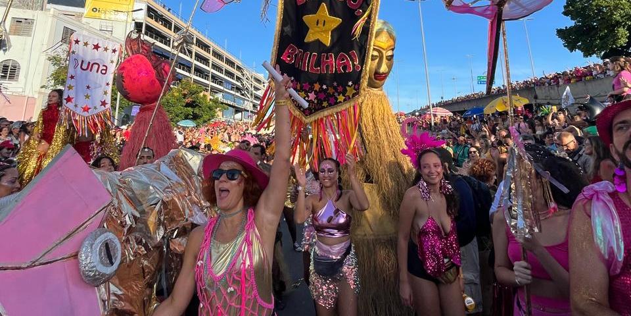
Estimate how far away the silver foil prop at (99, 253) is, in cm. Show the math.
Opposite edges: (99, 228), (99, 285)
Physical size ≈ 22.0 cm
Size in pixels = 285 - 228 = 57 px
Focal length ≈ 320 px
Depth = focal length * physical size / size in pixels = 320 * 22.0 / 57 = 123.5 cm
